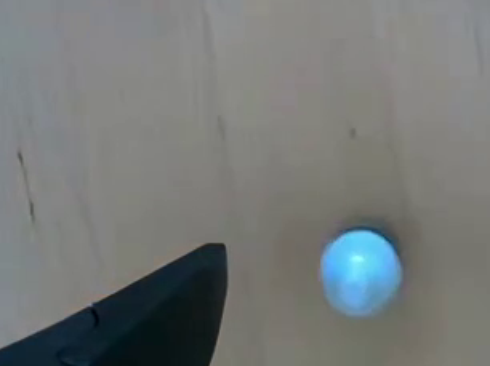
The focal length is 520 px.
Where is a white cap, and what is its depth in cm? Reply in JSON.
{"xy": [361, 274], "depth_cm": 10.6}
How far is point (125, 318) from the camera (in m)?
0.071
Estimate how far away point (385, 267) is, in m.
0.110
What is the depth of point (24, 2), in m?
0.157
